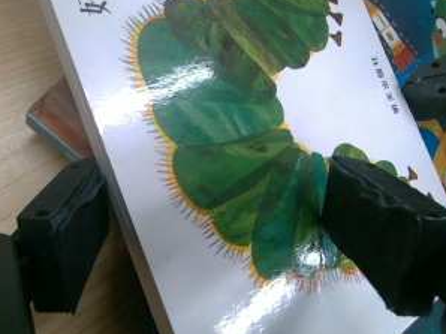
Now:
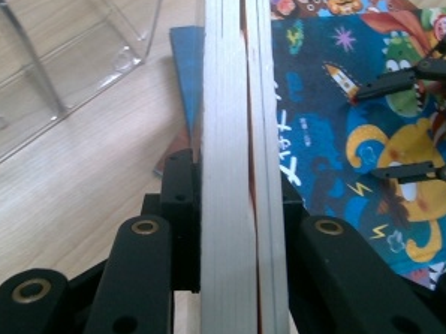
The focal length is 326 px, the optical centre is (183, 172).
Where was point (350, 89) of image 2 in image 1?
[395, 43]
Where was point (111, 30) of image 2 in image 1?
out of view
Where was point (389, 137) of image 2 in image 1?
[443, 128]
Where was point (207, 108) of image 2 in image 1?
moved
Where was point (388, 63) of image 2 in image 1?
[437, 22]
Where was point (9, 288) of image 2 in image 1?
on the gripper
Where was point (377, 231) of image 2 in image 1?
hidden
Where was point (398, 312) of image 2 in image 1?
on the gripper
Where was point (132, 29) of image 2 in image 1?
out of view
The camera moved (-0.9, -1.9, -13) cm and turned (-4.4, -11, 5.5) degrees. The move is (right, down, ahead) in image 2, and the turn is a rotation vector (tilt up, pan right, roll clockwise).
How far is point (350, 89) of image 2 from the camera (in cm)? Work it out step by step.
In image 1: (395, 43)
Lens distortion: small
With the camera's turn undone = (395, 43) rotated by (4.4, 11, -5.5) degrees = (491, -39)
Disparity in x = 491 - 350 = 141 px
Pixels from centre = 491 - 183 = 308 px
Depth = (focal length * move right - pixels from centre * move ahead) / disparity = (326 * (-0.9) - 308 * (-13)) / 141 = (-293.4 - (-4004)) / 141 = 3710.6 / 141 = 26.3 cm
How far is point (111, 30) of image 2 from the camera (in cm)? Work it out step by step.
In image 1: out of view, so can't triangulate
Depth by eye ~ 26.1 cm
